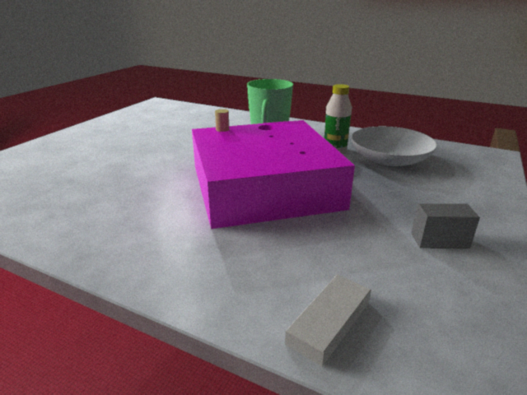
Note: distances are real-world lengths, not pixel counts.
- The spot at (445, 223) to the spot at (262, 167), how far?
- 24.9 cm
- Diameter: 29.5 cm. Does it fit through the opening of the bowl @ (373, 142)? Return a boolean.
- False
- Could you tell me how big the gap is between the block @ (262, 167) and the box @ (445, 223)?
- 9.6 cm
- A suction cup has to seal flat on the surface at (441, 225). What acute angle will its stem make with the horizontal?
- 0°
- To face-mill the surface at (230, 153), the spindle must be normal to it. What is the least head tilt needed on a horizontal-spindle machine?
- 90°
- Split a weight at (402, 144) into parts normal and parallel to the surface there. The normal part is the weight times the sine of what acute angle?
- 55°
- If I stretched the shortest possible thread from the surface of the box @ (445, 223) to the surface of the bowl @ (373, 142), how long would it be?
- 17.7 cm
